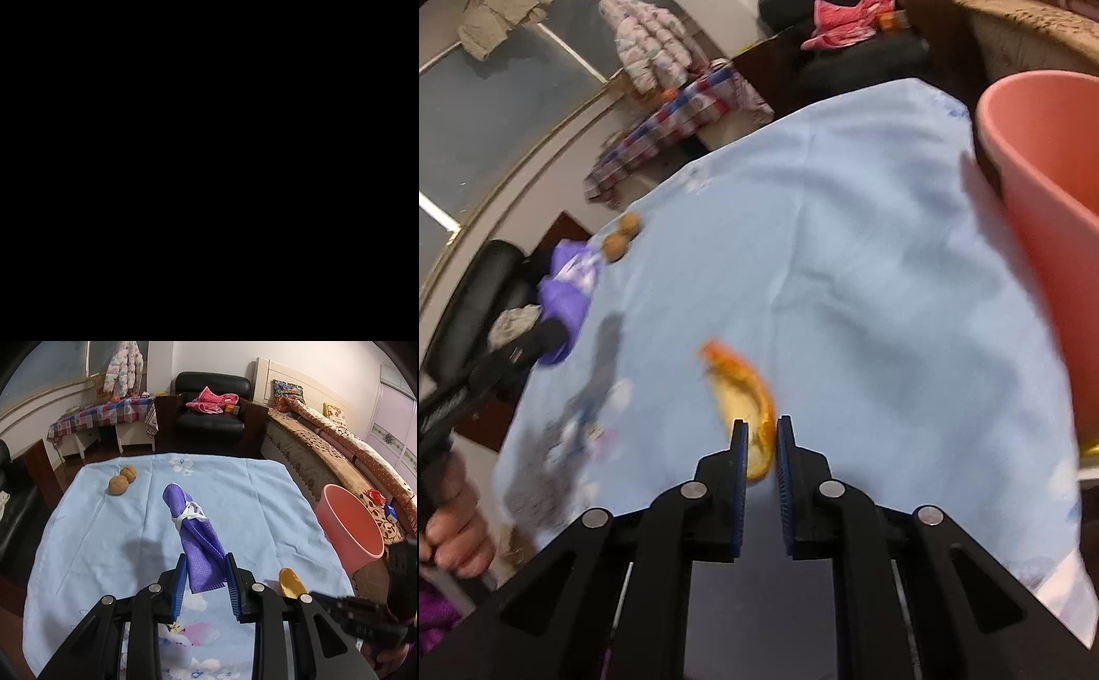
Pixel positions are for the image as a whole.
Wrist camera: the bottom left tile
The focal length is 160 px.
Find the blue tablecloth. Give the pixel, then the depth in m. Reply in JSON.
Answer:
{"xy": [104, 539], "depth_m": 0.203}

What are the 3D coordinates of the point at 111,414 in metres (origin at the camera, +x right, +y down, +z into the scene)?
(-0.839, -0.900, 0.999)

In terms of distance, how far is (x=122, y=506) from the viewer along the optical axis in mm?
249

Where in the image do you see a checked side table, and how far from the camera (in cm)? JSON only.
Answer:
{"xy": [104, 417], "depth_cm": 99.9}

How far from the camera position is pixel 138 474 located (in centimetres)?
30.7

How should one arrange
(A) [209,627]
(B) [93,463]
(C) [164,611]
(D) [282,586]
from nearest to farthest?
(C) [164,611] → (A) [209,627] → (D) [282,586] → (B) [93,463]

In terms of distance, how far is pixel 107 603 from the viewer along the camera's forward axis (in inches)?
2.35

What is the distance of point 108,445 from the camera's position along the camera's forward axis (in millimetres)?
1503

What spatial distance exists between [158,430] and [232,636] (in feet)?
4.64

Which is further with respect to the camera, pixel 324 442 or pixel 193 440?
pixel 193 440

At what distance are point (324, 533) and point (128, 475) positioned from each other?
38.7cm

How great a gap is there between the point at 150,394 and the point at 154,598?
1.87 metres

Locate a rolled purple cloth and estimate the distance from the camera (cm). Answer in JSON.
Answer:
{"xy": [194, 528], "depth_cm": 12.1}

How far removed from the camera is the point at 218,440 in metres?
1.24

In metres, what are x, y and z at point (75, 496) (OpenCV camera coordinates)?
(-0.266, -0.043, 0.240)

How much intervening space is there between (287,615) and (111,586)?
0.19 metres

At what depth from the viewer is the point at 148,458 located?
1.085 feet

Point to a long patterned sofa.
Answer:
[338, 440]

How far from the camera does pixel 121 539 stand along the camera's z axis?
208 mm

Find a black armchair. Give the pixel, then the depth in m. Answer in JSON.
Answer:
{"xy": [210, 423], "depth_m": 1.137}

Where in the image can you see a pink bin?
[351,526]

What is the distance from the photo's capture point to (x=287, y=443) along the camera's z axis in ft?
2.93

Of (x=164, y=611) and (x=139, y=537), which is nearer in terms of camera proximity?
(x=164, y=611)
